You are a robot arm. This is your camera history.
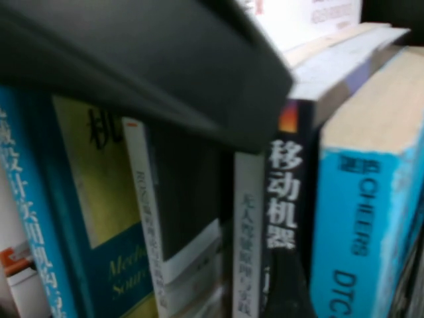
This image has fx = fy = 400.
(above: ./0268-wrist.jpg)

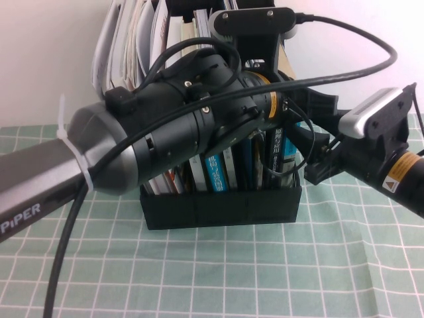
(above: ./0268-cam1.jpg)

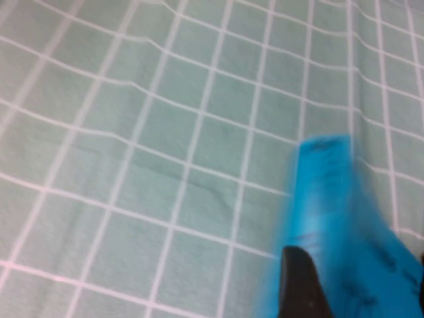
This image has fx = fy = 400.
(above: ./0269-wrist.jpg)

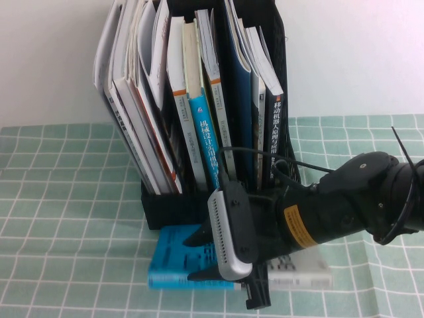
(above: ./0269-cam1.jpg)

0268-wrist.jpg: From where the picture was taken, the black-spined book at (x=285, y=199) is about 0.14 meters away.
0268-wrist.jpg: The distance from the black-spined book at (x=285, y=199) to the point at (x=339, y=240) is 0.02 meters.
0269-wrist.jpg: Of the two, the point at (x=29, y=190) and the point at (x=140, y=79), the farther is the point at (x=140, y=79).
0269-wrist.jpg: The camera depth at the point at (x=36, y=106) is 0.27 meters.
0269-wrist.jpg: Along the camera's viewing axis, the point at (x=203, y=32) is 0.34 meters out.
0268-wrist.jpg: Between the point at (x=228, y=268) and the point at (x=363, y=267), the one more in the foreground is the point at (x=363, y=267).
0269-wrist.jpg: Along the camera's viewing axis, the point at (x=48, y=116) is 0.27 meters out.
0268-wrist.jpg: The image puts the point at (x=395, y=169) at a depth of 0.11 meters.
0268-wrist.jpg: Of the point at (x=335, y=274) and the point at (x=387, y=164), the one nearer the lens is the point at (x=387, y=164).
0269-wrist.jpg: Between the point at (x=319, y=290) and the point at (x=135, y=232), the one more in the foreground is the point at (x=319, y=290).
